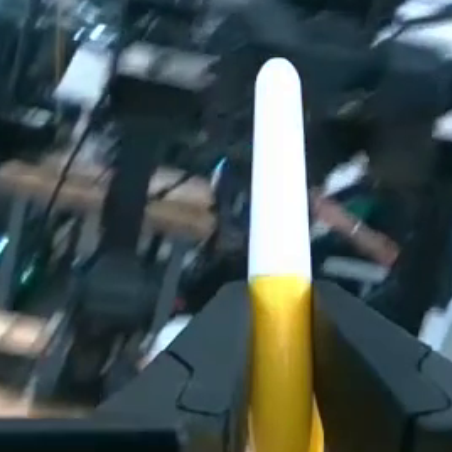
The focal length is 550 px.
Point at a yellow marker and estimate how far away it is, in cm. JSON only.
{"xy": [284, 414], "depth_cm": 9.2}
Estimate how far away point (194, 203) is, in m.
2.159
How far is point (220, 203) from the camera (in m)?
2.328
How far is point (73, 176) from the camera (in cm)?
209.2
